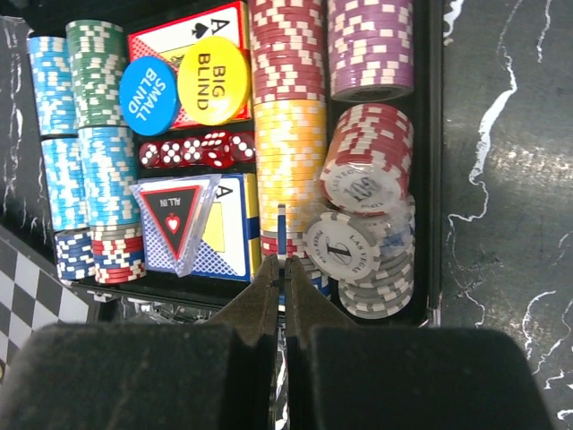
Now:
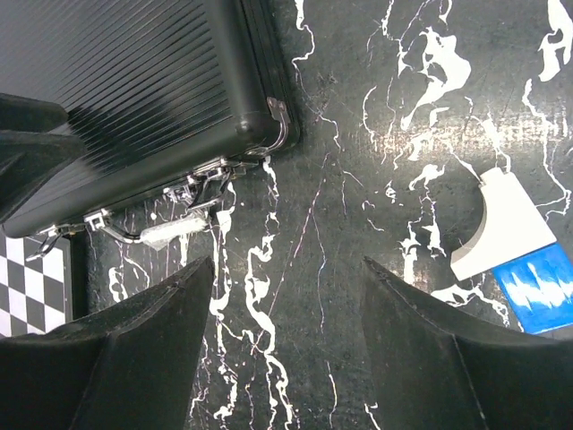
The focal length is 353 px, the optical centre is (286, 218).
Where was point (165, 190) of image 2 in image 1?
hidden
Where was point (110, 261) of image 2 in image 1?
hidden
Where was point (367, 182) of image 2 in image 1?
hidden
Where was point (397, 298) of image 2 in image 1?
on the gripper
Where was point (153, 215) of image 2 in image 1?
hidden
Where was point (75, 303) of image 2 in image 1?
hidden
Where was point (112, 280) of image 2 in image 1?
hidden
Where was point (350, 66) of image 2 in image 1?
[527, 255]
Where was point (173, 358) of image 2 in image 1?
on the gripper
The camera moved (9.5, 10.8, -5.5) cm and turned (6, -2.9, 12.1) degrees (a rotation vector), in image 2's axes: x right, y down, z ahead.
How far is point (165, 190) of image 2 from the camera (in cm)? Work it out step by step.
Match in image 1: hidden, so can't triangulate
Depth ≈ 26.4 cm
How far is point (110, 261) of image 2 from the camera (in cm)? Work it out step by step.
Match in image 1: hidden, so can't triangulate
Depth ≈ 35.9 cm
